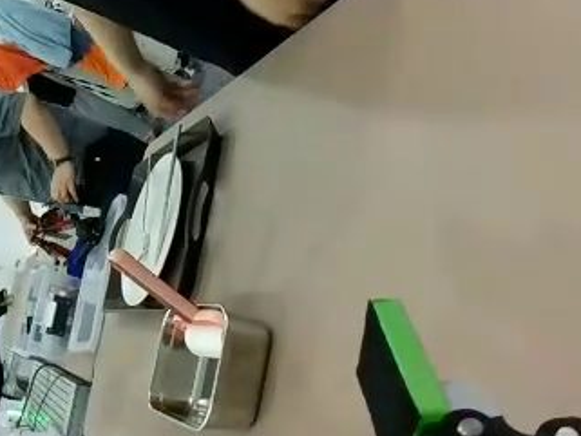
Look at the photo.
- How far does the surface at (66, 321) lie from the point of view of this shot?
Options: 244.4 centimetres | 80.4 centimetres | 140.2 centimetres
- 244.4 centimetres
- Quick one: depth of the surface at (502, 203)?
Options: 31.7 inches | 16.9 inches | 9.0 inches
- 16.9 inches
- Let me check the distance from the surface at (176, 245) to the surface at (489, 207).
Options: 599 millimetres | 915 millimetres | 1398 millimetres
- 599 millimetres
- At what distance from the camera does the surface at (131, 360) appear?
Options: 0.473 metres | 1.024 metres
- 1.024 metres
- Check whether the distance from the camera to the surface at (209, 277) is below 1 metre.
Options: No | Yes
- Yes
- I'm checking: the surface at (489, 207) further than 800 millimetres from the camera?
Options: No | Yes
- No
